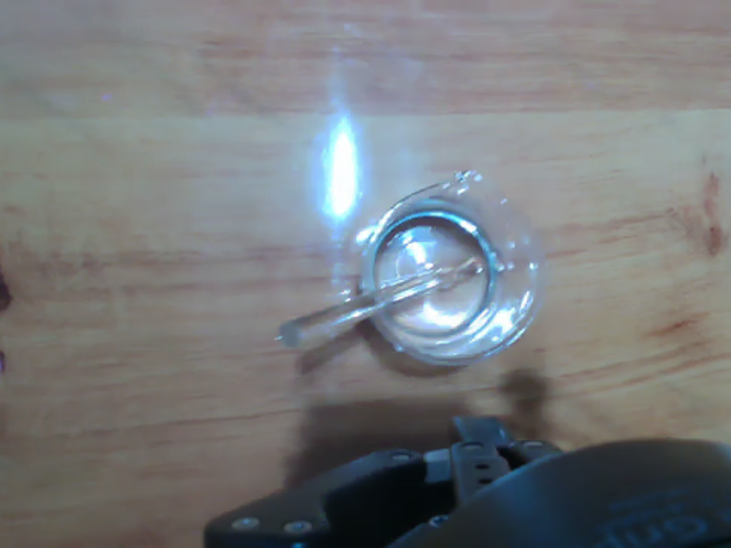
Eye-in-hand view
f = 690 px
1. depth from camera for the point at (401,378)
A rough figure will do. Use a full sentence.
In this image, the depth of the point at (401,378) is roughly 43 centimetres.
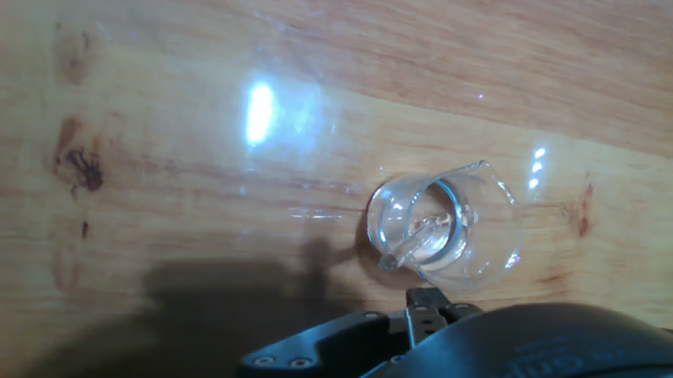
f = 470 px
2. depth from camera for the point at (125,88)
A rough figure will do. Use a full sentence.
In this image, the depth of the point at (125,88) is roughly 38 centimetres.
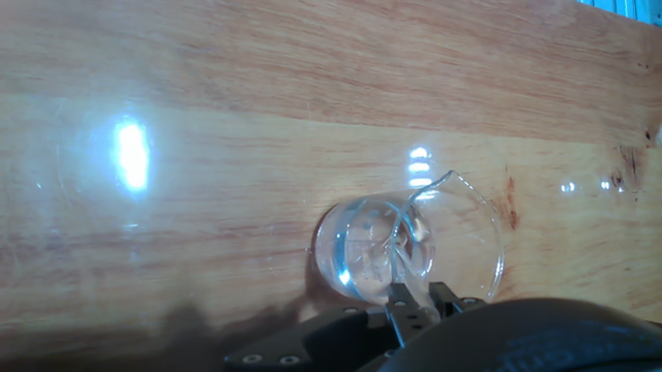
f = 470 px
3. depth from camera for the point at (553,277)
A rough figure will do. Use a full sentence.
In this image, the depth of the point at (553,277) is roughly 49 centimetres.
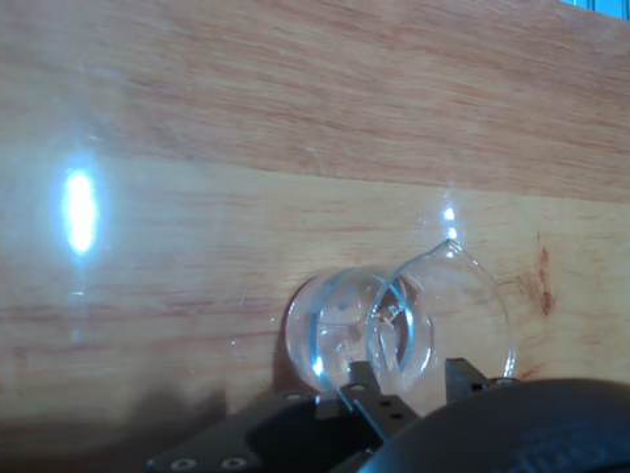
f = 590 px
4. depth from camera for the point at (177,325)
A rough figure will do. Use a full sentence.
In this image, the depth of the point at (177,325) is roughly 34 centimetres.
